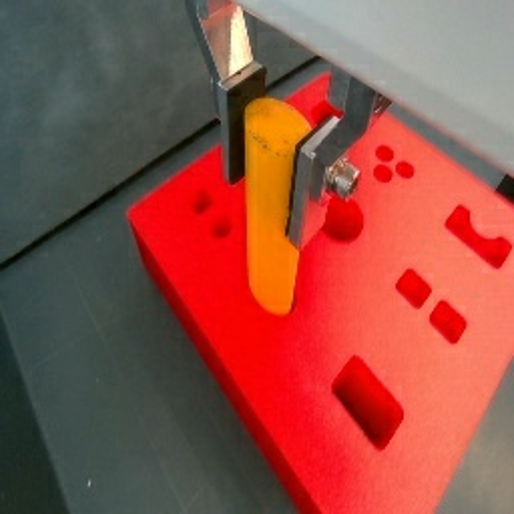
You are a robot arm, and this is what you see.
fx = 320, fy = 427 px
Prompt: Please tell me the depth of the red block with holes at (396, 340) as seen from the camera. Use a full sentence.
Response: The distance from the camera to the red block with holes at (396, 340) is 19.0 cm.

